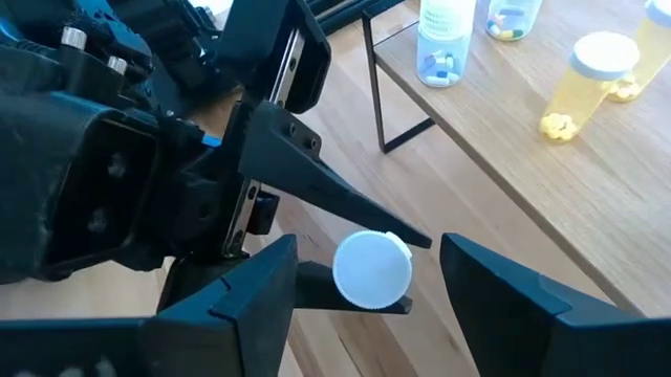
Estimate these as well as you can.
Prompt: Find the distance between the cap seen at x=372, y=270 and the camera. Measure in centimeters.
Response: About 11.2 cm.

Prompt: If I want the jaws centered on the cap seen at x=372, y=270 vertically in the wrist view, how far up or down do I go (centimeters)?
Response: Down: 0.9 cm.

